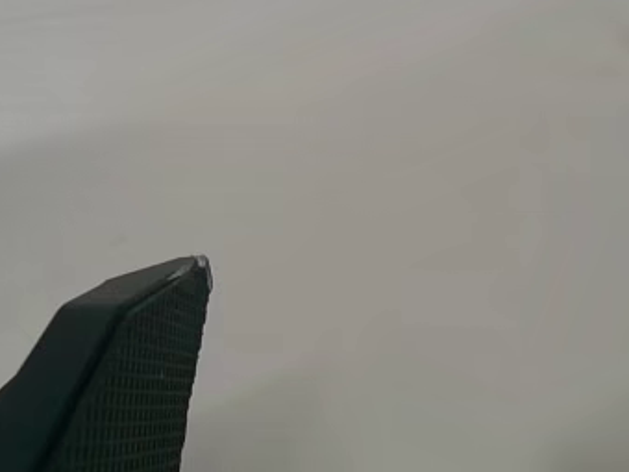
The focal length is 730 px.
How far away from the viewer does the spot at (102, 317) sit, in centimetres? ~7.7 cm
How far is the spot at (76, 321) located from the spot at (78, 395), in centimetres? ~1.2 cm
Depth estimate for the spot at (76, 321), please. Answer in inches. ~3.1 in
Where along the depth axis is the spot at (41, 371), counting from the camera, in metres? ~0.071 m
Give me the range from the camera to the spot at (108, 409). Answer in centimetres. ~7.2 cm
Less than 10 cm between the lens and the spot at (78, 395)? yes
